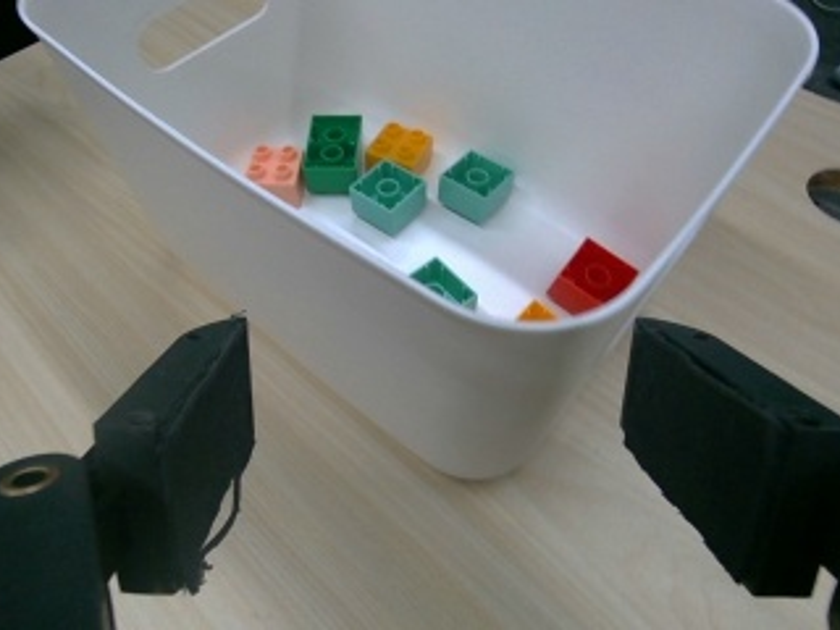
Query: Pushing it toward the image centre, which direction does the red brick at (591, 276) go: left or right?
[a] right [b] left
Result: [b] left
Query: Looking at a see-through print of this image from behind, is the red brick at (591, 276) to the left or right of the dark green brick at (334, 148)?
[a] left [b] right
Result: [a] left
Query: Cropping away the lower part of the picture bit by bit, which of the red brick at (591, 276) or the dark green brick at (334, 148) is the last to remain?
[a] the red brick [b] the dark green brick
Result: [b] the dark green brick
